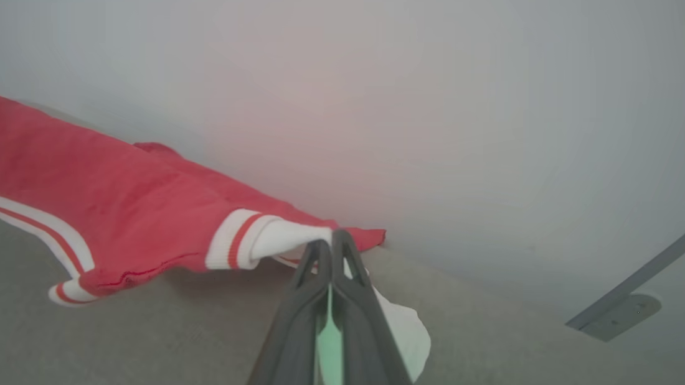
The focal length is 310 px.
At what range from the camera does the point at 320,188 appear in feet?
1.43

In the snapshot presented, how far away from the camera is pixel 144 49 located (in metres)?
0.38

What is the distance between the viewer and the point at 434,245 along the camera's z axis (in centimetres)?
43.6

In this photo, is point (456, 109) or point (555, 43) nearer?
point (555, 43)

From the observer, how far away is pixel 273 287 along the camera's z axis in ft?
0.85

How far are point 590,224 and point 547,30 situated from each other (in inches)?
8.62

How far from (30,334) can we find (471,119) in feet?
1.35

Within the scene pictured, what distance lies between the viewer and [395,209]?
418 millimetres

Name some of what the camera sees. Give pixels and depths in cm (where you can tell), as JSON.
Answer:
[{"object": "grey metal leg", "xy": [628, 313]}, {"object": "pale wall", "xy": [423, 88], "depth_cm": 30.8}, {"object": "garment", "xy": [112, 204]}]

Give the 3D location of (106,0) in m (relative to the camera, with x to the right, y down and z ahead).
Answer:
(-0.303, -0.247, 0.356)

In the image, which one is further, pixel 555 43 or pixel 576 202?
pixel 576 202

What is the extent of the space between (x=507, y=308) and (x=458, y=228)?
0.13 meters

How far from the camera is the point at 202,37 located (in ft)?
1.14

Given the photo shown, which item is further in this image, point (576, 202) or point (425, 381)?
point (576, 202)

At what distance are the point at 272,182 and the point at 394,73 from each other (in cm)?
24.2

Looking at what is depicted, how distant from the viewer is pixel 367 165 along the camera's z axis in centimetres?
38.7

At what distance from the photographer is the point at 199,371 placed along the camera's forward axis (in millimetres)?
203

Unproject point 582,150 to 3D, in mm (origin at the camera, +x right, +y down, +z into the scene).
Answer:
(227, -40, 299)
